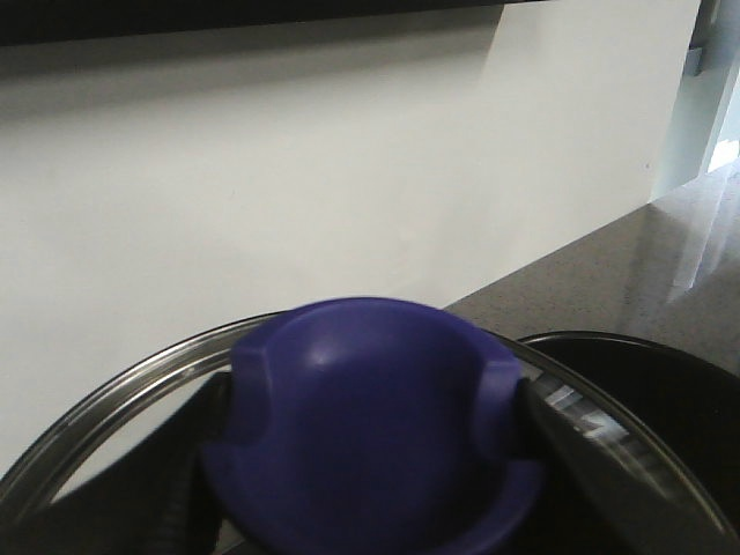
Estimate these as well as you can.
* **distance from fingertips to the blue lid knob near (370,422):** 0.3 inches
